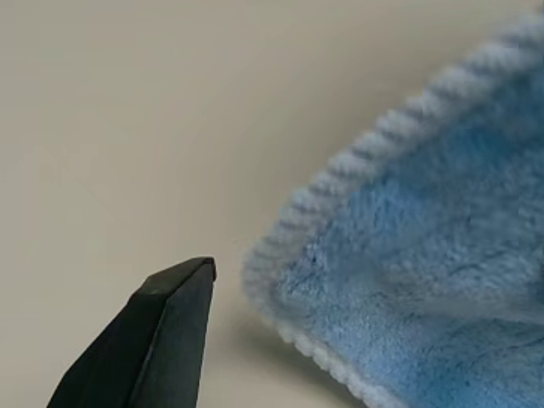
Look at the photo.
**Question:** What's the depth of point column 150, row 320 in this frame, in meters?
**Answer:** That's 0.096 m.

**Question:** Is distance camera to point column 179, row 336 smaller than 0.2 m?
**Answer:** Yes

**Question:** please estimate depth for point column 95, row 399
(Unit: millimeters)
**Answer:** Somewhere near 81 mm.

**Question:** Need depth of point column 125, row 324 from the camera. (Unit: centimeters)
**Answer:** 9.5 cm from the camera.

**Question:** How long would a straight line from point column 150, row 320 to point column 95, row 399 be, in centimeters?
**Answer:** 1.8 cm or so.

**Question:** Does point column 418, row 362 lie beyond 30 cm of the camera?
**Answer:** No

